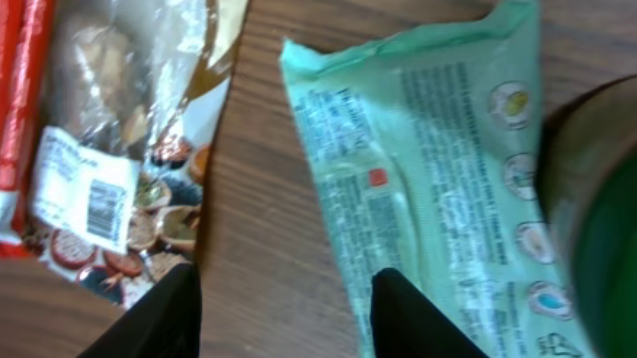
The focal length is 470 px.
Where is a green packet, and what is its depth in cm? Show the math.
Location: (416, 105)
Opposite edges: (326, 228), (534, 191)
Apparent span = √((534 - 326)² + (228 - 191)²) = 211 px
Actual span ≈ 6.3 cm
Distance = focal length · actual span / apparent span = 470 · 6.3 / 211 = 14.0 cm
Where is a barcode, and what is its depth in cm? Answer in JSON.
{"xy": [106, 194], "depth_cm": 18.0}
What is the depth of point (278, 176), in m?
0.184
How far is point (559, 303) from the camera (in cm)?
13.2
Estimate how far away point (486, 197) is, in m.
0.132
